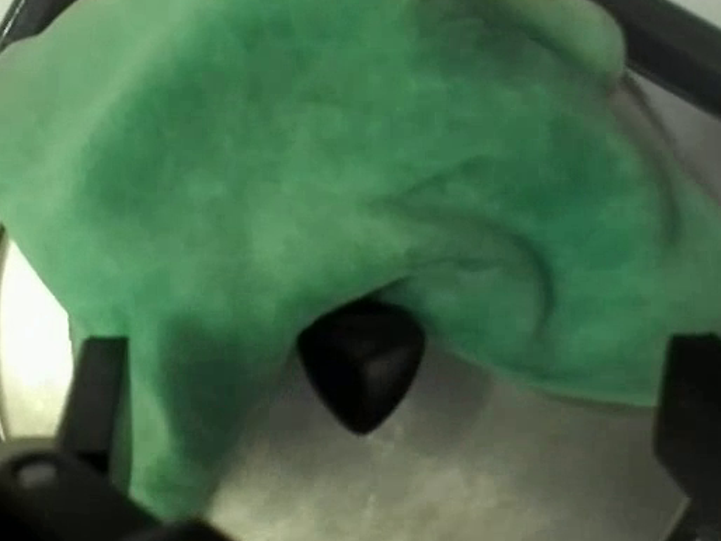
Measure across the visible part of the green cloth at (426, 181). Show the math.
Real size ≈ 11.9 cm
Opposite edges: (74, 341), (633, 88)
Apparent size = √((633 - 74)² + (341 - 88)²) = 614 px
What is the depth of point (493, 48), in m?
0.18
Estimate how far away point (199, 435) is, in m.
0.18
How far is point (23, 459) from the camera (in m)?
0.12
